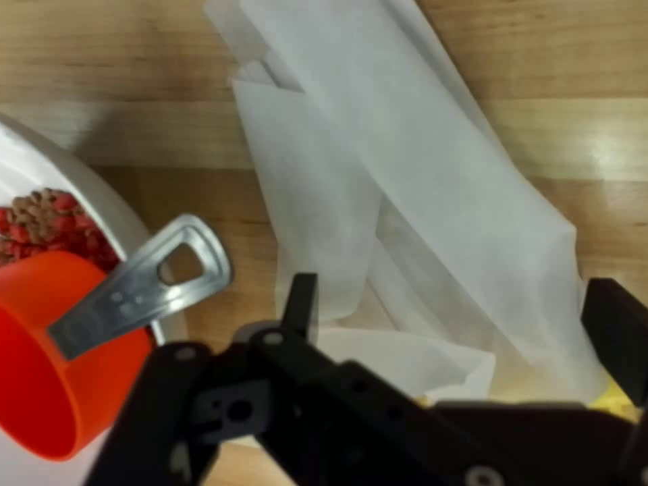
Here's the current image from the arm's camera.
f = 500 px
Depth check: which is nearer the camera, the surface at (439, 341) or the surface at (64, 146)?
Answer:
surface at (439, 341)
Pick the farther one: the red cup seen at (12, 378) or the surface at (185, 279).
Answer:
red cup seen at (12, 378)
For the surface at (69, 383) and the surface at (143, 347), which is farther from the camera?
Answer:
surface at (143, 347)
For this image, is the surface at (560, 165) less than 40 centimeters away from the camera?
Answer:
yes
Q: distance between the red cup seen at (12, 378) and the surface at (560, 165) in centimetres? Number only.
Answer:
22.7
What's the camera's distance to the surface at (565, 73) in centimetres? Number only.
Answer:
15.5
Can you measure the surface at (439, 341) to the surface at (185, 279) in centimetres? Number only.
Answer:
10.7
